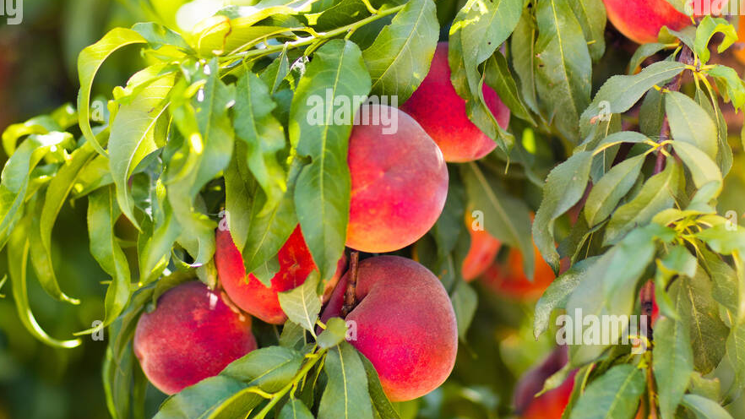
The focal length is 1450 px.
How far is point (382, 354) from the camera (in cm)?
74.5
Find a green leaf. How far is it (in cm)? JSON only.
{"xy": [326, 148], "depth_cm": 68.6}
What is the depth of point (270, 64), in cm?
74.2
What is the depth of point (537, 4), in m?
0.775
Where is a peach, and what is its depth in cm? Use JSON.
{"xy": [393, 181], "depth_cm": 72.6}
